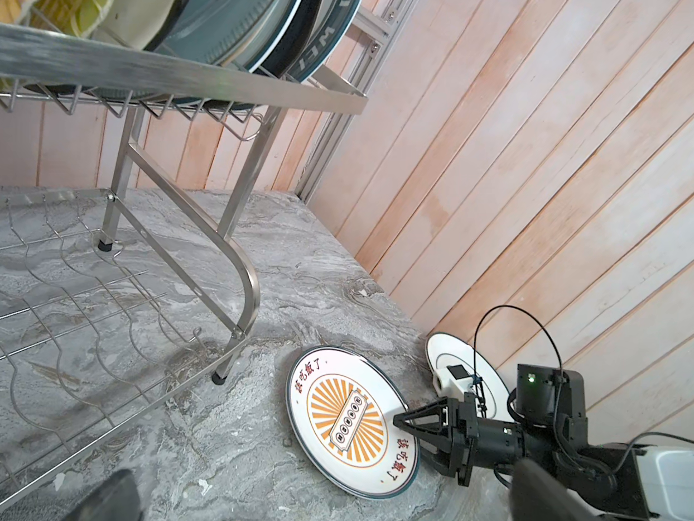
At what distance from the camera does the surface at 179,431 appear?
Roughly 364 millimetres.

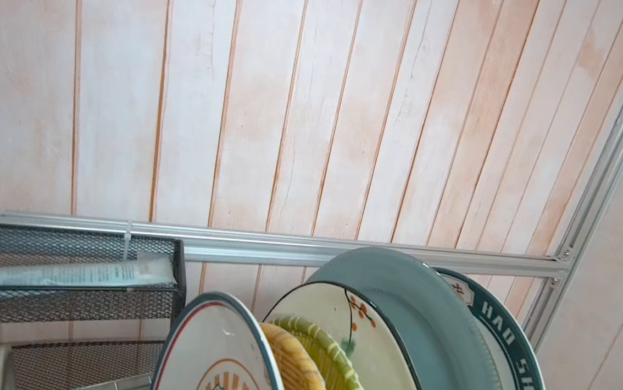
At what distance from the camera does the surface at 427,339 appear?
Roughly 227 millimetres.

